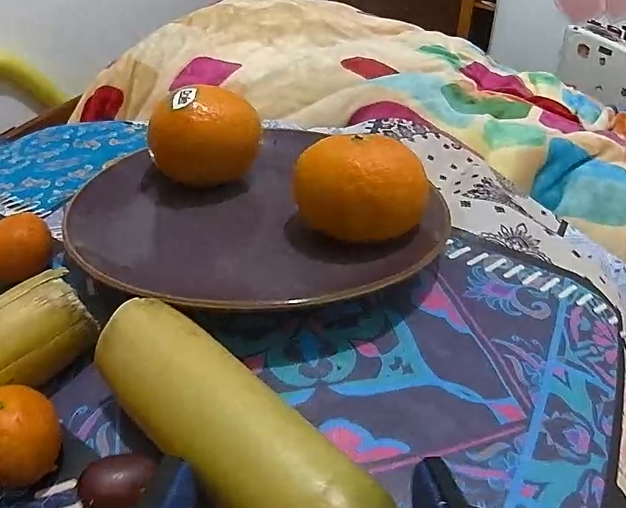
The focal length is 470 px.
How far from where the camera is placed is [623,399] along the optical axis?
0.163m

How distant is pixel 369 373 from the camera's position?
16.7cm

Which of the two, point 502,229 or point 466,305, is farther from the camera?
point 502,229

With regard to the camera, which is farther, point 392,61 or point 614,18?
point 614,18

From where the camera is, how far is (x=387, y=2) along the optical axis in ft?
7.821

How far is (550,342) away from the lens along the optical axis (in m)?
0.183

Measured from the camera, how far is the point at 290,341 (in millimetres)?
178

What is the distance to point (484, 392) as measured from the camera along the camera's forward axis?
0.161m

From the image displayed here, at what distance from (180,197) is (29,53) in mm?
1333

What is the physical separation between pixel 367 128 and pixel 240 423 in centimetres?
37.0

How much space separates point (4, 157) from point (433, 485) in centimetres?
42.3

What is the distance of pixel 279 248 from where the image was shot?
22.0 cm

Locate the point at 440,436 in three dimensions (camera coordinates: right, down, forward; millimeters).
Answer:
(44, 60, 144)

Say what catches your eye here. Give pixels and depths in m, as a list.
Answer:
- plain orange (361, 187): 0.201 m
- small dark brown-red fruit (113, 482): 0.108 m
- small tangerine (19, 248): 0.191 m
- stickered orange (204, 134): 0.239 m

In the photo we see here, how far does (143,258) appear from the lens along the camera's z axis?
0.207m

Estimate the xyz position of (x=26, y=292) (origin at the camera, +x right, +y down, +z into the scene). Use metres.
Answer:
(-0.102, 0.009, 0.145)

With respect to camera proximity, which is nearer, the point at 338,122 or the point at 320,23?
the point at 338,122

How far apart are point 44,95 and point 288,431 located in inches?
59.22
